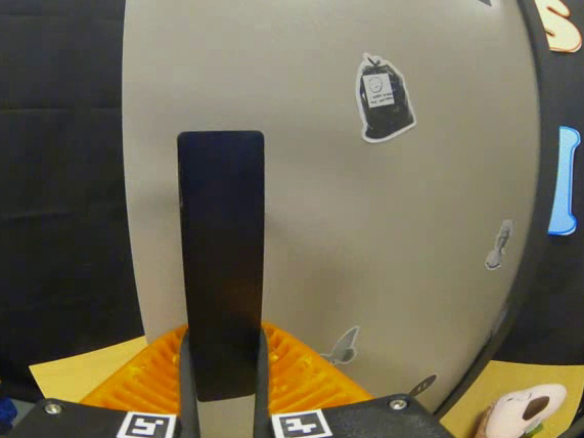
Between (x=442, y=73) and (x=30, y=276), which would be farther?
(x=30, y=276)

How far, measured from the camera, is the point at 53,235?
0.479 m

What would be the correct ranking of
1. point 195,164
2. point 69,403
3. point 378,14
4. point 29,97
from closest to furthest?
1. point 69,403
2. point 195,164
3. point 378,14
4. point 29,97

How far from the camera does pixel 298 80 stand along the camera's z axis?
5.20 inches

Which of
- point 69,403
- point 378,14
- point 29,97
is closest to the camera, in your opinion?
point 69,403

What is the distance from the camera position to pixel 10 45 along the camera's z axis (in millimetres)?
339

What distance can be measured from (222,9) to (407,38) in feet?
0.312

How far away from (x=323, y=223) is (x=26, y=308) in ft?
2.016

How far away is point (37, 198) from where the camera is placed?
44.6 centimetres

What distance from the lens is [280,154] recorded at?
0.137 metres

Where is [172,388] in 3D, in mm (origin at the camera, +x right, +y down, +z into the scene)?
(-35, 65, 90)

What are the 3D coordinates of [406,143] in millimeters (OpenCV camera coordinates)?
(58, -39, 151)

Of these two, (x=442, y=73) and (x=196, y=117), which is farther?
(x=442, y=73)

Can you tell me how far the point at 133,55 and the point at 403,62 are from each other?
0.128 m

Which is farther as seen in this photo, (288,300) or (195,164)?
(288,300)

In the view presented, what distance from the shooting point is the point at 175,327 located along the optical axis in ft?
0.437

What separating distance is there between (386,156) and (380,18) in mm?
81

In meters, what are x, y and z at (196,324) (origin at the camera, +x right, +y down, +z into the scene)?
(-0.036, 0.050, 0.123)

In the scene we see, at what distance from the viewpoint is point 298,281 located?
0.510 feet

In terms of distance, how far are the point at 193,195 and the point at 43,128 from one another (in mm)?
539

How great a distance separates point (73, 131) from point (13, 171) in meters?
0.142

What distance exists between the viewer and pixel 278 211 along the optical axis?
0.144 m

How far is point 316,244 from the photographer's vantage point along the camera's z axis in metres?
0.153
